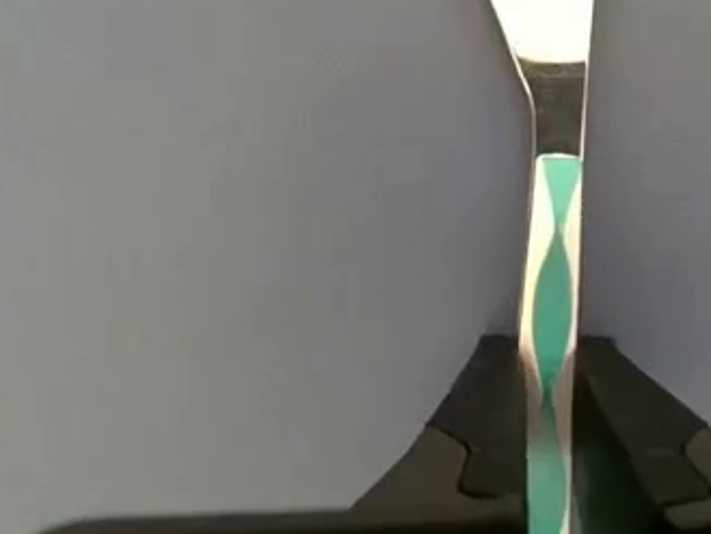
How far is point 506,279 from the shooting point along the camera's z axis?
0.344 ft

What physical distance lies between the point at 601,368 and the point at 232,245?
5.9 cm

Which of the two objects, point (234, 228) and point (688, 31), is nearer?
point (688, 31)

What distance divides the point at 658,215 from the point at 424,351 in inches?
1.63

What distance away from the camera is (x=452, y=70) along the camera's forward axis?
0.329ft

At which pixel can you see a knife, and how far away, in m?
[532, 1], 0.094 m

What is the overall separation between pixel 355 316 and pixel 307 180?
2.2cm

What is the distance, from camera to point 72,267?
121 millimetres

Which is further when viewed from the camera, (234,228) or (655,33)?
(234,228)

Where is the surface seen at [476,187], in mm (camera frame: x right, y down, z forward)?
(18, -12, 103)

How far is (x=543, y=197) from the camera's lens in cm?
9.9

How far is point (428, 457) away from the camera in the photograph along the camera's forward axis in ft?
0.221

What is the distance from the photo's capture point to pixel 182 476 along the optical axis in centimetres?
12.5

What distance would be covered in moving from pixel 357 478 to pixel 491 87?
0.218ft

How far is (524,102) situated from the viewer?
9.9cm

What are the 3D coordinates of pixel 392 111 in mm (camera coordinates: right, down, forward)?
(6, -23, 103)

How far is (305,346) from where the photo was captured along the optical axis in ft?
0.377
